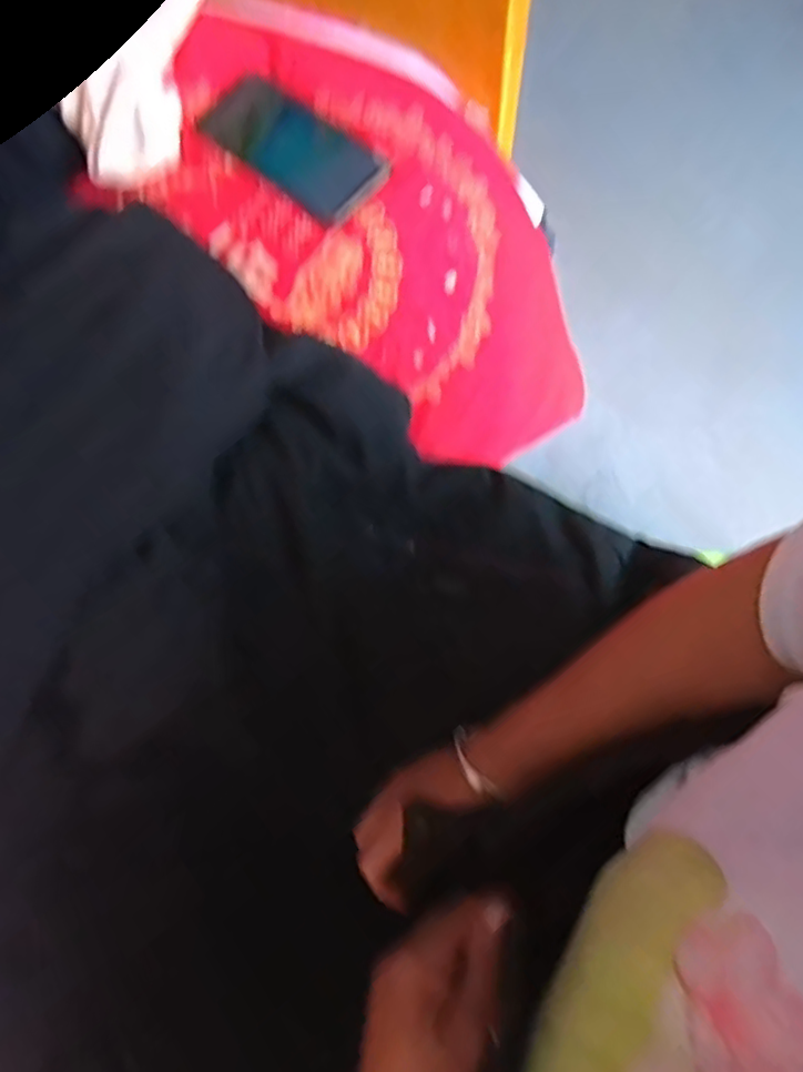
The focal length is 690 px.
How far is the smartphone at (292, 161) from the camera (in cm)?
53.9
